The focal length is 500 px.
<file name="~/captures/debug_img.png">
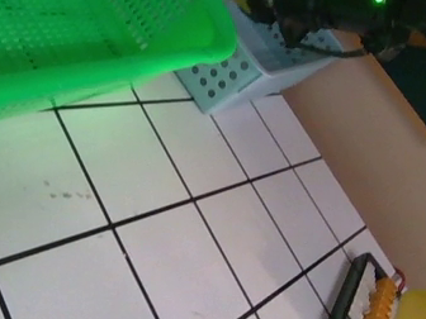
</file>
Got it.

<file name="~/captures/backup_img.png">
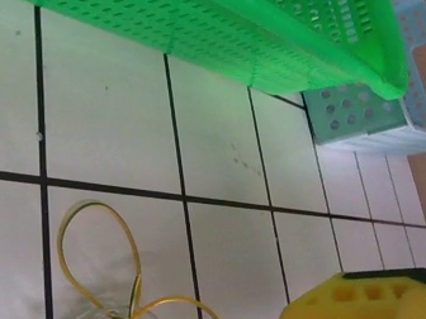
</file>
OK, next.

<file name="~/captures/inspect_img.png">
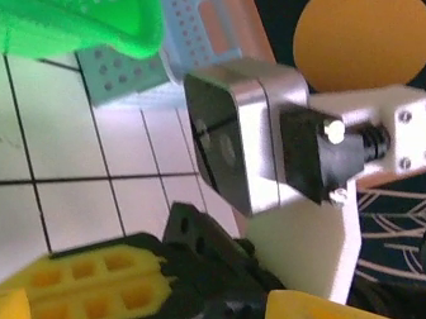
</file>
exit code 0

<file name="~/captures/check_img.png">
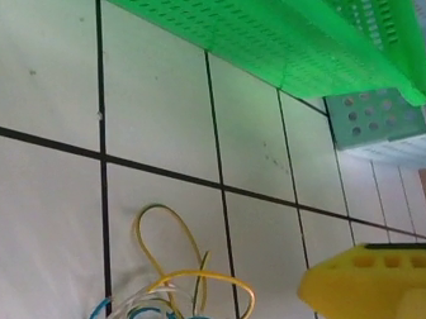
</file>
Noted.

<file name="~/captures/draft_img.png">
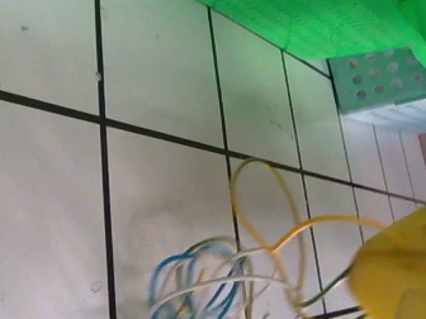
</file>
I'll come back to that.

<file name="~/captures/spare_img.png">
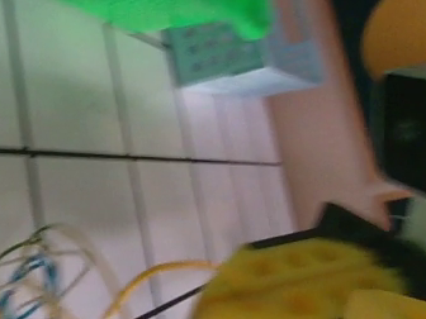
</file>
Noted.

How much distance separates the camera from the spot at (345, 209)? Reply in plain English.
Maybe 21.2 centimeters.
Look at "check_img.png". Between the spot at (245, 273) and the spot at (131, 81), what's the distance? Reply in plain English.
The distance is about 13.4 centimeters.
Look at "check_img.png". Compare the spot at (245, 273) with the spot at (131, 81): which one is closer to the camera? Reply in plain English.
Going with the spot at (131, 81).
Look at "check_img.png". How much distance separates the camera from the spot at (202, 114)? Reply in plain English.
Estimated at 31.8 centimeters.
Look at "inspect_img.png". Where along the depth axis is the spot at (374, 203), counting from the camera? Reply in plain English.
Approximately 70.8 centimeters.
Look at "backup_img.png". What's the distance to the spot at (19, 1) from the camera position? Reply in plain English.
About 23.2 centimeters from the camera.
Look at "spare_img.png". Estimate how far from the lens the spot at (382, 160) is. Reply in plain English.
19.1 centimeters or so.
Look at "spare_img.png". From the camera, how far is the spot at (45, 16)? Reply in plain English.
Roughly 27.8 centimeters.
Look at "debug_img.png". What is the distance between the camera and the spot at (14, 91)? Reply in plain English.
Maybe 21.5 centimeters.
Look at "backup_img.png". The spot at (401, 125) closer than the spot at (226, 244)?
No.
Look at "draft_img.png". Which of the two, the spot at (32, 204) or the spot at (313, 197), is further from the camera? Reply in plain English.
I'd go with the spot at (313, 197).
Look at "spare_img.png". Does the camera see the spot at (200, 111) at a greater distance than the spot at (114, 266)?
Yes.
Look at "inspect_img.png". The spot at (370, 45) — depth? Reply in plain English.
It's about 71.1 centimeters away.
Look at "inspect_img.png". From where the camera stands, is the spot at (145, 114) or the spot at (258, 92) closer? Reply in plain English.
The spot at (258, 92) is closer.
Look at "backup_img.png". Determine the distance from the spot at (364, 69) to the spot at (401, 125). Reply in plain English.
I get 13.6 centimeters.
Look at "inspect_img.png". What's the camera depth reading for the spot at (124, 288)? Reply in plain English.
14.8 centimeters.
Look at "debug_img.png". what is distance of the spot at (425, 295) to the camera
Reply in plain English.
Approximately 9.4 centimeters.
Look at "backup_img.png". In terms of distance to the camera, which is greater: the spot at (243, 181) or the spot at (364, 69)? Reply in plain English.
The spot at (243, 181) is further away.
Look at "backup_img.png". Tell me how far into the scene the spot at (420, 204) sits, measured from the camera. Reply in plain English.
70.0 centimeters.
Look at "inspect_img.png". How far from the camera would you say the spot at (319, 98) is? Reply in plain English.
14.8 centimeters or so.
